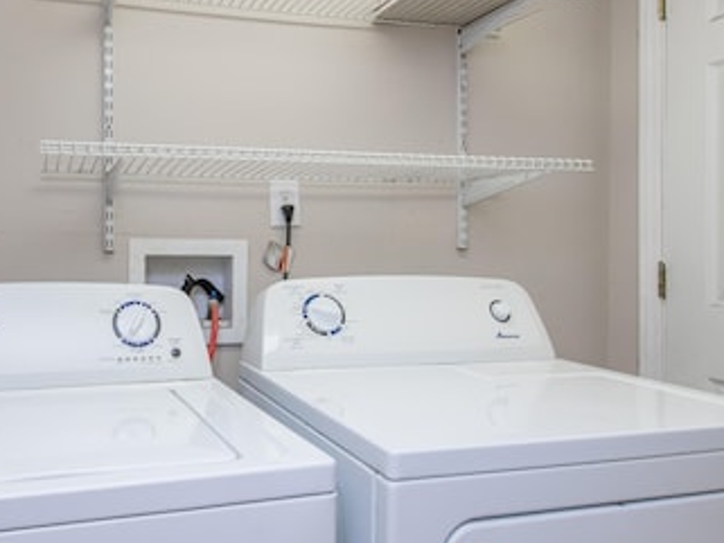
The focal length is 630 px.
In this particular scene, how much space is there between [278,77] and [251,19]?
0.53ft

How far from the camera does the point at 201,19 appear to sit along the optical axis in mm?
1533

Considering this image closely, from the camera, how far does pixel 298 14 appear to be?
65.1 inches

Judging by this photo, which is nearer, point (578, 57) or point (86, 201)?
point (86, 201)

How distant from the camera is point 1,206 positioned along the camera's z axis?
1.33 m

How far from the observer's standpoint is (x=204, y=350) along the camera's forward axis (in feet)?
4.01

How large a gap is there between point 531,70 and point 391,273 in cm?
74

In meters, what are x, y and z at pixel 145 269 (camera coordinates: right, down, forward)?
(-0.54, -0.01, 1.49)

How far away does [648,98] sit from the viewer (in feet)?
6.56

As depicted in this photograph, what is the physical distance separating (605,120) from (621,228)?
0.33 metres

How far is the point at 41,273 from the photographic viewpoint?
1.37m

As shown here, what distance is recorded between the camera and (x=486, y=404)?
3.68 feet

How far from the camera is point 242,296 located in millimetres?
1593

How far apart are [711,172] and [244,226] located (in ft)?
3.97

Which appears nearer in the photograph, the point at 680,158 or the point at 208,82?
the point at 208,82

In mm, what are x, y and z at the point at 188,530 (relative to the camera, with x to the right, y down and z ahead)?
(-193, 286, 681)

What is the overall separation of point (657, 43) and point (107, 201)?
158 cm

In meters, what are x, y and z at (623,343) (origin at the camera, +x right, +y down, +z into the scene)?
(0.74, 0.21, 2.10)

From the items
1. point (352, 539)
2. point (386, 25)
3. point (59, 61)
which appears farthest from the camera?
point (386, 25)

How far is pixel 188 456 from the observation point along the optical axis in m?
0.75

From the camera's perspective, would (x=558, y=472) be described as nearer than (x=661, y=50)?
Yes

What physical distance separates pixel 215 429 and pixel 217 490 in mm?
189

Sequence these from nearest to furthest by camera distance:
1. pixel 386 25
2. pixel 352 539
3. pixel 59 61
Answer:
pixel 352 539 → pixel 59 61 → pixel 386 25
